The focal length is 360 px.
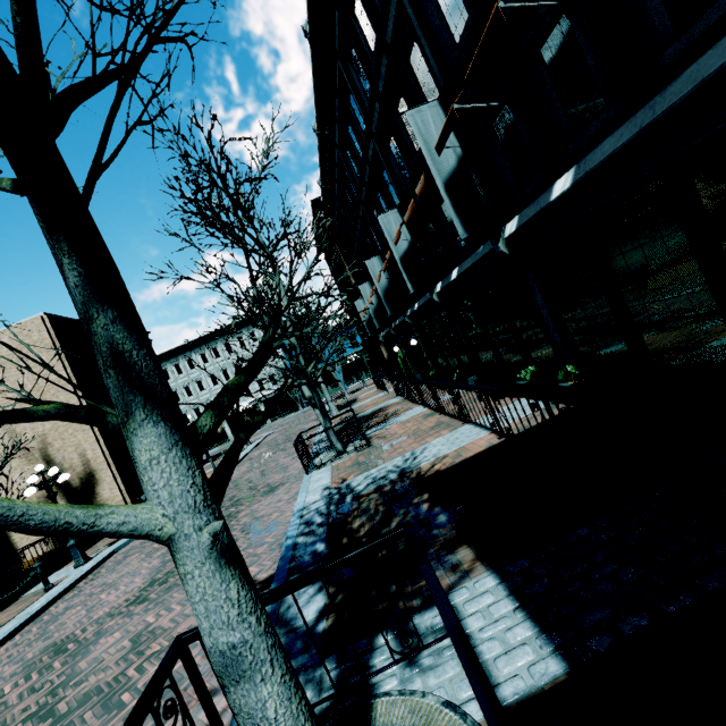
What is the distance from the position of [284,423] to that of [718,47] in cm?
3639

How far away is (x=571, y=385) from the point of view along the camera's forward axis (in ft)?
22.4

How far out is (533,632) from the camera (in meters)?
2.77

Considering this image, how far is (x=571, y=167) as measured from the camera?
5.70 m

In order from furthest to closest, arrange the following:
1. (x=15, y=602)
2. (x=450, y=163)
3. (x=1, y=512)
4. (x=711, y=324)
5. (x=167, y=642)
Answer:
1. (x=15, y=602)
2. (x=450, y=163)
3. (x=167, y=642)
4. (x=711, y=324)
5. (x=1, y=512)

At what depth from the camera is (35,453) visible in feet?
63.0

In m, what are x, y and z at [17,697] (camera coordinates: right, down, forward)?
(-5.35, 5.17, 5.62)

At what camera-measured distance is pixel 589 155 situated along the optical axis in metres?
4.97

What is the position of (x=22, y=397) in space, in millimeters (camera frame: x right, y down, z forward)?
(-2482, 252, 2643)

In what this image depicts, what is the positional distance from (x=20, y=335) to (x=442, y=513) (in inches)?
954

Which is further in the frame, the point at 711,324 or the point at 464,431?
the point at 464,431

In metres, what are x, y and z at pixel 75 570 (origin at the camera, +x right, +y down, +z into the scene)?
(-9.46, 6.81, 11.94)

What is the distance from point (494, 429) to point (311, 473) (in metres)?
5.72

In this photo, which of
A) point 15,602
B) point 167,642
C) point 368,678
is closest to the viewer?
point 368,678

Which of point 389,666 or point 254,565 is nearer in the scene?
point 389,666

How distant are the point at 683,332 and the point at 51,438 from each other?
25.8m

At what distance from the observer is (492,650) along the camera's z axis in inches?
109

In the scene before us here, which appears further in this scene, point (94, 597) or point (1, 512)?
point (94, 597)

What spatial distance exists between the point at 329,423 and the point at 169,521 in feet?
31.2

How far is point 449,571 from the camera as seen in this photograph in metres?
3.89

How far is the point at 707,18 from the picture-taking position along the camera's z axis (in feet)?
11.4

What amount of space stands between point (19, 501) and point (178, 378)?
160 ft

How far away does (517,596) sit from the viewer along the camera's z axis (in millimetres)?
3158
